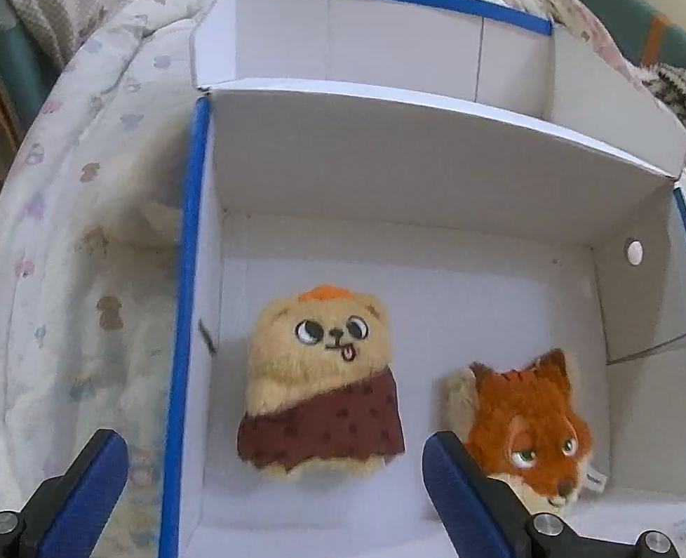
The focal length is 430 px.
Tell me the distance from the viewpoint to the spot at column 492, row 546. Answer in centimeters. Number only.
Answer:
6.9
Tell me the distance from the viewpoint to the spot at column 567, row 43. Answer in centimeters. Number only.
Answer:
37.7
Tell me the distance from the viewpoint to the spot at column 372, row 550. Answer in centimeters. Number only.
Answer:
18.9
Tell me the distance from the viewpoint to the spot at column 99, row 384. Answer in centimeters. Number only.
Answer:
25.5
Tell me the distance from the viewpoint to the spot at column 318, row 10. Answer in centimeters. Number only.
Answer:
36.6
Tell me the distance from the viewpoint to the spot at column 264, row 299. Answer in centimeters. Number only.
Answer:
29.0
